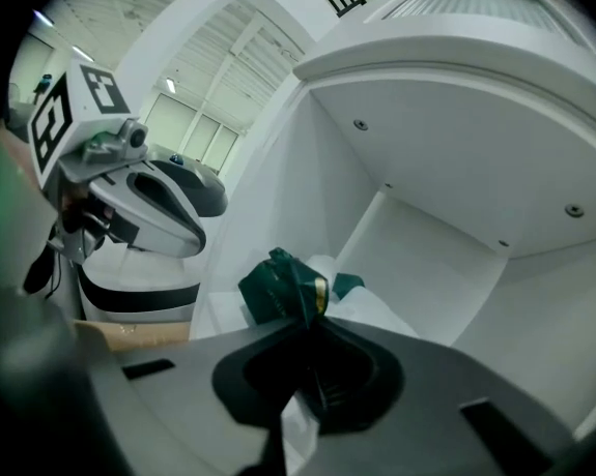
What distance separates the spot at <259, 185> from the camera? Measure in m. 0.141 m from the camera.
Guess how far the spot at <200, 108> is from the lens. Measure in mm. About 3656 mm from the camera.
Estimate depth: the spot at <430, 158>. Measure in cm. Maybe 10.1 cm.
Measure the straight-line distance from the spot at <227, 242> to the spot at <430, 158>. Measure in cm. Just about 20.6 cm.
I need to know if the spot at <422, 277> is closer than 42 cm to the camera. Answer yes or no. yes
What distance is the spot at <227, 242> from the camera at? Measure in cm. I'd estimate 15.2 cm.
